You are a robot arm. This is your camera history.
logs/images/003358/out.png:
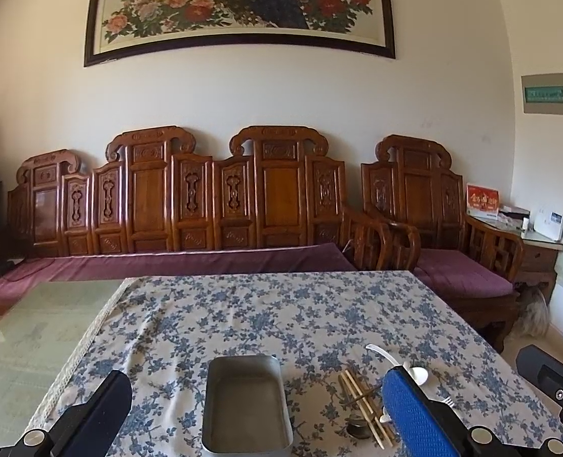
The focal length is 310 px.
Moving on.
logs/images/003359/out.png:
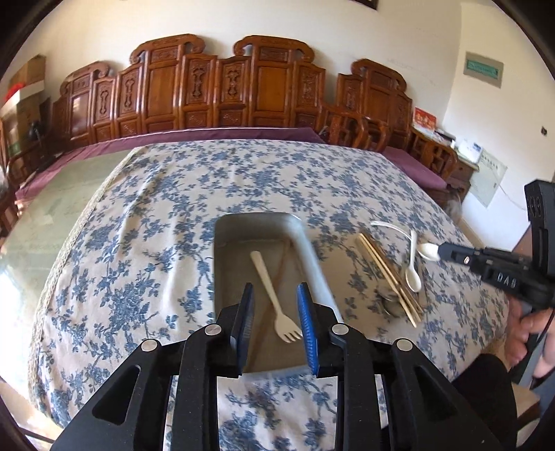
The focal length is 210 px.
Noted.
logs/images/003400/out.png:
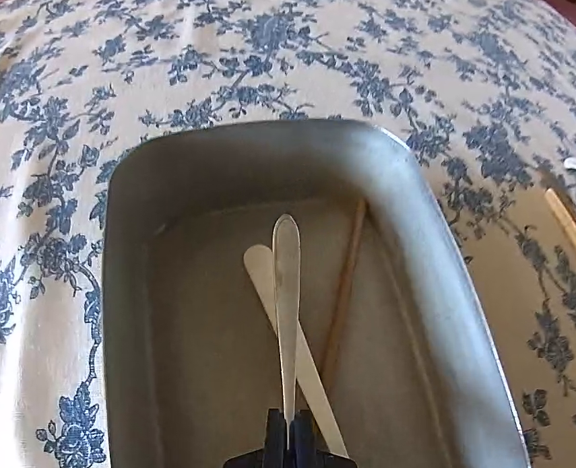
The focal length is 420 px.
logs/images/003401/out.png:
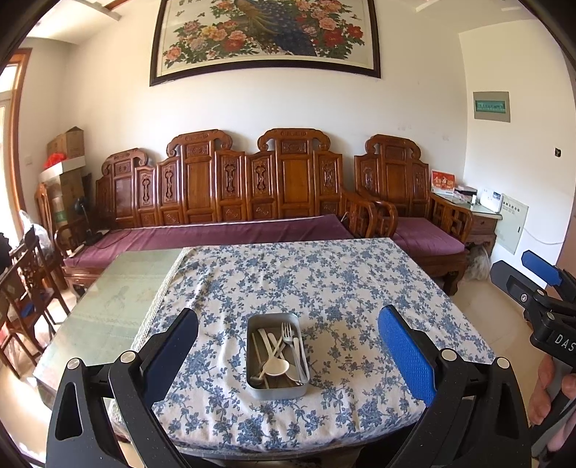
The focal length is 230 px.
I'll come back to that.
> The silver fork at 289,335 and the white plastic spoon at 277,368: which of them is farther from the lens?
Of the silver fork at 289,335 and the white plastic spoon at 277,368, the one farther from the camera is the silver fork.
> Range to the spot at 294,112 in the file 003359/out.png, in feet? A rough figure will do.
The camera is separated from the spot at 294,112 in the file 003359/out.png by 4 feet.
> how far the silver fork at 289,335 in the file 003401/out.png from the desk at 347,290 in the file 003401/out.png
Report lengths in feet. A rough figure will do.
In the real scene, the silver fork at 289,335 in the file 003401/out.png and the desk at 347,290 in the file 003401/out.png are separated by 1 foot, point to point.
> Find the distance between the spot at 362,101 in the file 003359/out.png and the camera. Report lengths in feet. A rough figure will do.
Along the camera's viewing axis, the spot at 362,101 in the file 003359/out.png is 4 feet out.
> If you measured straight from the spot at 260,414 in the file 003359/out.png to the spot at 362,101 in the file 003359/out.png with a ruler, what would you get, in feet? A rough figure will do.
The spot at 362,101 in the file 003359/out.png lies at a distance from the spot at 260,414 in the file 003359/out.png of about 6 feet.
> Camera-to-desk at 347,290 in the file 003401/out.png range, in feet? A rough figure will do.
Relative to the camera, the desk at 347,290 in the file 003401/out.png sits at a depth of 2 feet.
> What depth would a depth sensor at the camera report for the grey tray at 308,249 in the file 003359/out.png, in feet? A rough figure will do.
The range from the camera to the grey tray at 308,249 in the file 003359/out.png is 1 foot.
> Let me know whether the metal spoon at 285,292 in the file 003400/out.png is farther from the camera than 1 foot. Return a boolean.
False
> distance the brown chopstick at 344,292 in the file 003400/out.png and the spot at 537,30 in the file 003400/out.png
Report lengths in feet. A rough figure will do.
The straight-line distance between the brown chopstick at 344,292 in the file 003400/out.png and the spot at 537,30 in the file 003400/out.png is 2 feet.
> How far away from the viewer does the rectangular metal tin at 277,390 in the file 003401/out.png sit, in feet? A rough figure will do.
Seen from the camera, the rectangular metal tin at 277,390 in the file 003401/out.png lies at a depth of 1 foot.
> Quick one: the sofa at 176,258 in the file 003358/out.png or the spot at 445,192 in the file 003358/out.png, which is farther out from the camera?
Of the pair the spot at 445,192 in the file 003358/out.png and the sofa at 176,258 in the file 003358/out.png, the one farther out is the spot at 445,192 in the file 003358/out.png.
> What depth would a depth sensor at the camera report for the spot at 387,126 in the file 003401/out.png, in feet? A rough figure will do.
The camera sees the spot at 387,126 in the file 003401/out.png at a depth of 5 feet.
